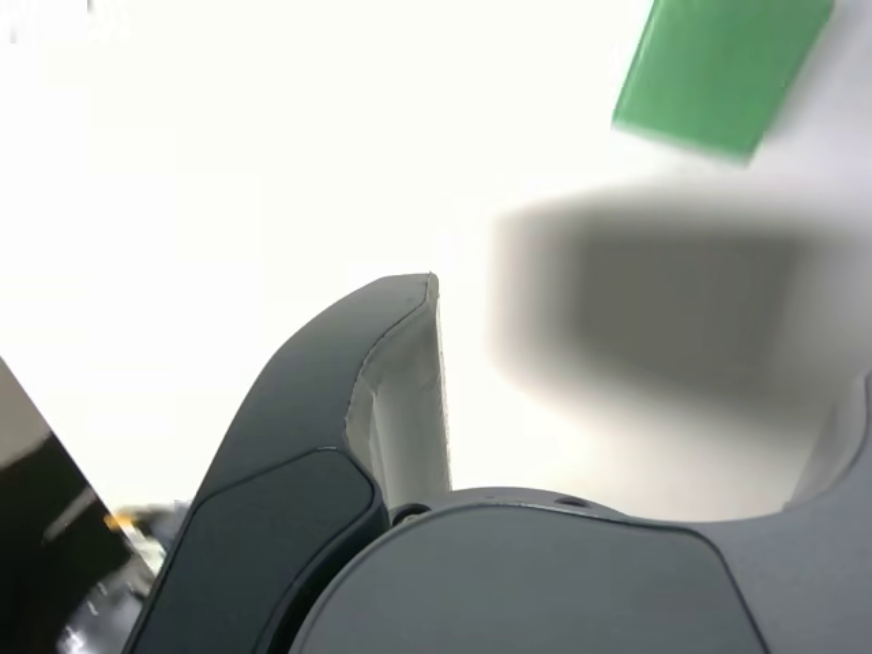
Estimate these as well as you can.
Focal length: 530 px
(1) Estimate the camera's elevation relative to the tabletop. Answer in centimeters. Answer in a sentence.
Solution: The lens's height over the tabletop is 20.6 cm.
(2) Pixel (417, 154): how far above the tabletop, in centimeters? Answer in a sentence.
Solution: Pixel (417, 154) is 0.0 cm above the tabletop.
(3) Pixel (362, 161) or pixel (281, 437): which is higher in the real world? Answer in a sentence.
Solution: The one that's higher is pixel (281, 437).
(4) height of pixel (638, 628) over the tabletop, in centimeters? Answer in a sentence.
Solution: Relative to the tabletop, the height of pixel (638, 628) is 17.5 cm.
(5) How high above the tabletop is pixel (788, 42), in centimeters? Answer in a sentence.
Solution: Measured up from the tabletop, pixel (788, 42) is at 4.1 cm.
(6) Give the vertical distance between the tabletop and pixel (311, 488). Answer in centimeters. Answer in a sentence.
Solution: Pixel (311, 488) is 16.7 cm above the tabletop.
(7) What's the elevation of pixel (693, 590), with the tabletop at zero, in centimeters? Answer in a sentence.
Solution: Relative to the tabletop, the height of pixel (693, 590) is 17.0 cm.
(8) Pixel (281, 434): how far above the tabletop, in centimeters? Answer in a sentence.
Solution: Pixel (281, 434) is 16.0 cm above the tabletop.
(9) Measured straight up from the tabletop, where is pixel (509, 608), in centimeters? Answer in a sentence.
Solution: Pixel (509, 608) is 17.6 cm above the tabletop.
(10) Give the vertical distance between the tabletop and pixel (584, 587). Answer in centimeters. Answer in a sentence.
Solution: Relative to the tabletop, the height of pixel (584, 587) is 17.3 cm.
